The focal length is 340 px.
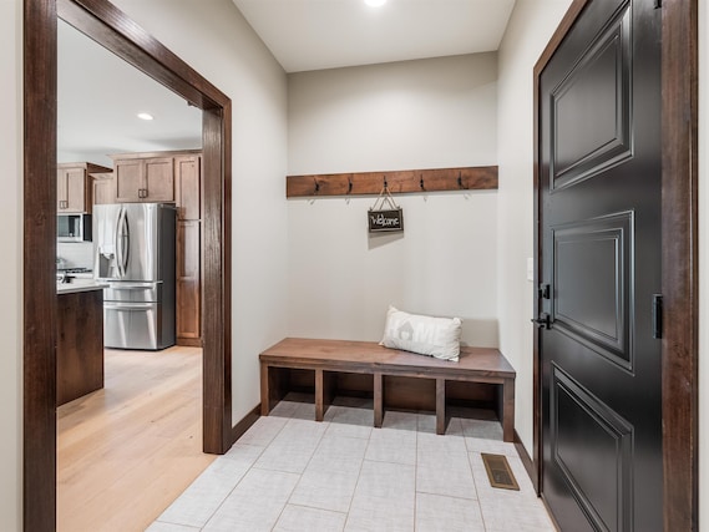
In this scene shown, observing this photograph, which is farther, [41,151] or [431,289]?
[431,289]

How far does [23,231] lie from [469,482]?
2184 mm

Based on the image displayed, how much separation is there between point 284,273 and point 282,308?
1.01 ft

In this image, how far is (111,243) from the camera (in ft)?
14.5

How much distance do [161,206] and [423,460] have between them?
4123 millimetres

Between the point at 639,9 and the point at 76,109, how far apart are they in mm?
4861

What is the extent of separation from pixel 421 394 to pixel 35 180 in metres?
2.58

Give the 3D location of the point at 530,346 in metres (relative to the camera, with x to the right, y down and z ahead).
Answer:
(0.98, 0.45, 1.85)

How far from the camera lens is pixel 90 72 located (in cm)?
304

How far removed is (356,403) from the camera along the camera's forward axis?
2793 mm

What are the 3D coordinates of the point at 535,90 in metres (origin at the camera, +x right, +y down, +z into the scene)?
(0.93, -0.90, 1.71)

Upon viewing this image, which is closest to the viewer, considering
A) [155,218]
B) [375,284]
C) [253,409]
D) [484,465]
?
[484,465]

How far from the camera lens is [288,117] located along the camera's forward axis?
3.05 m

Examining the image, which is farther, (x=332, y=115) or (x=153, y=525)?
(x=332, y=115)

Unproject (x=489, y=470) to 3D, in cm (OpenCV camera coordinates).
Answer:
(76, 116, 189)

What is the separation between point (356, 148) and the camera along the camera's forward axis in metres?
2.92

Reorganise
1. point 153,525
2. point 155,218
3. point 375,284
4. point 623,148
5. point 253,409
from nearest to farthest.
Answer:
point 623,148, point 153,525, point 253,409, point 375,284, point 155,218

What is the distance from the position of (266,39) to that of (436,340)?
8.49 feet

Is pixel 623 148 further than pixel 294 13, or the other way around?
pixel 294 13

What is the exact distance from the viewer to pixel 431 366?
7.51ft

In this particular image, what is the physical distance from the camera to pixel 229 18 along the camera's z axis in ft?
7.20

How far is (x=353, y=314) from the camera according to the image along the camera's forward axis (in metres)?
2.96

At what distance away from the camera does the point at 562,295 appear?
1.43 meters
